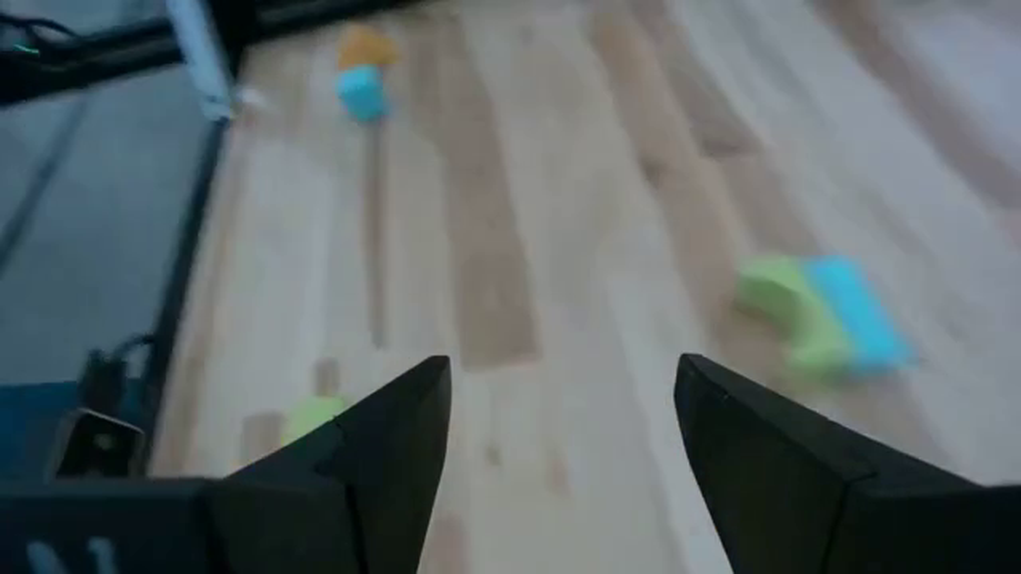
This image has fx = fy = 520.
Would a block dropped immediately to the image-left of the light blue block near (359, 82) crowd the space between the light blue block near (359, 82) and the green block near (777, 294)?
A) yes
B) no
B
If the photo were rotated 90 degrees clockwise, which would be further right: the light blue block near (359, 82) or the green block near (777, 294)?
A) the green block
B) the light blue block
B
Which side of the frame, left or right, holds the green block near (777, 294)?
A) left
B) right
B
